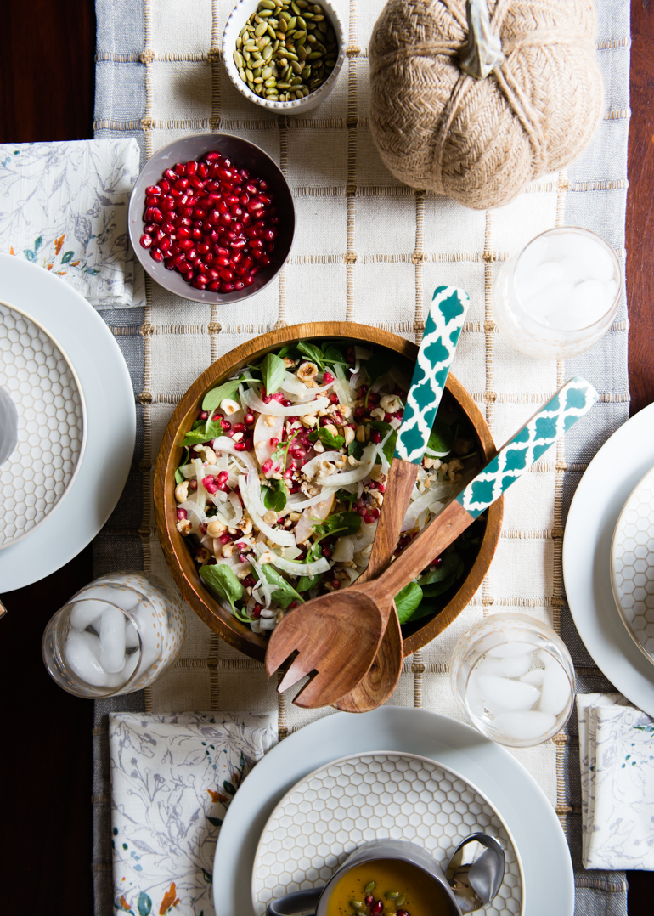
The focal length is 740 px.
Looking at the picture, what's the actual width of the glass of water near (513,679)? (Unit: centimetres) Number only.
8.9
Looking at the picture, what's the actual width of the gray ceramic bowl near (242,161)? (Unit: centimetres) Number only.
13.0
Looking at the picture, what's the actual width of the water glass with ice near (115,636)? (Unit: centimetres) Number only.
8.3
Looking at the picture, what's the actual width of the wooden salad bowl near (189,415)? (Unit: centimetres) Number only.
24.6
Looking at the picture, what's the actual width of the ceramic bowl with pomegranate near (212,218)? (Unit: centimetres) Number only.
12.9
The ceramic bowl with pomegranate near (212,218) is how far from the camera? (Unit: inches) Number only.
22.7
